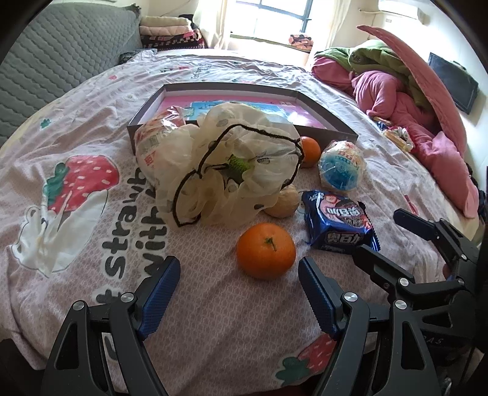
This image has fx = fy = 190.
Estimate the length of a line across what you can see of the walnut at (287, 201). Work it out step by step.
Real size ≈ 3.1 cm
Endpoints: (274, 217), (297, 190)
Size in the image = √((297 - 274)² + (217 - 190)²) = 35 px
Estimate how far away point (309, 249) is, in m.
0.138
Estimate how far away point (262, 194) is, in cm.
13.6
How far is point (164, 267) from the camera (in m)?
0.098
